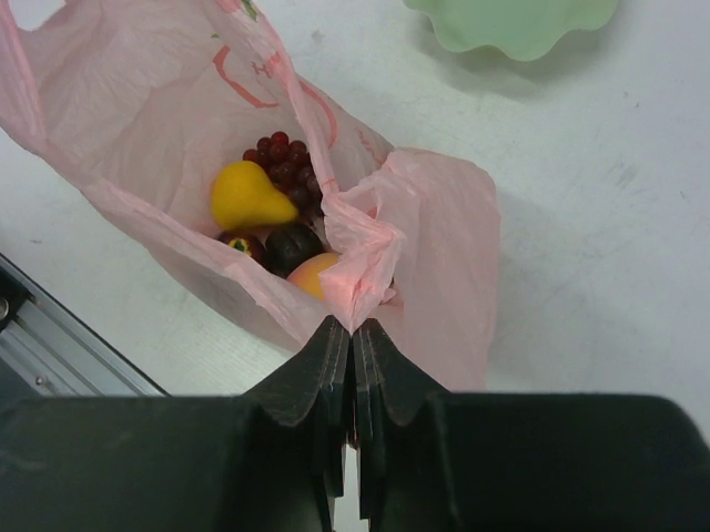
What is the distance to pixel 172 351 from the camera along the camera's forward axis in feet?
1.57

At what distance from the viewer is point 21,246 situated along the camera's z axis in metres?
0.54

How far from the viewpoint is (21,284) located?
52.9 cm

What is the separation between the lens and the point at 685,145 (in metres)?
0.43

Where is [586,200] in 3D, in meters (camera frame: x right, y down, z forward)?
(0.235, -0.065, 0.437)

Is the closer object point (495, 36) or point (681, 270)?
point (681, 270)

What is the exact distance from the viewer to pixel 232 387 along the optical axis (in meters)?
0.46

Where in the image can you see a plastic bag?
(145, 90)

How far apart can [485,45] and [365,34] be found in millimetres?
164

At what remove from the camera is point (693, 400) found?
384 mm

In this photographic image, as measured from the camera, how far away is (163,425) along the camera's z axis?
0.03m

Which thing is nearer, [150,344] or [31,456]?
[31,456]

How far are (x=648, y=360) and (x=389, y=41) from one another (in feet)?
1.43

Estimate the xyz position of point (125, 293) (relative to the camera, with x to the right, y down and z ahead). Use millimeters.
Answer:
(-262, 33, 502)

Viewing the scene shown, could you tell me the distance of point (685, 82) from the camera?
444 millimetres

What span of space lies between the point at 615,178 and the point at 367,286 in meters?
0.41

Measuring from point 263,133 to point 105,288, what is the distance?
262mm

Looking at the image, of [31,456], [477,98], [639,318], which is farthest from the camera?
[477,98]
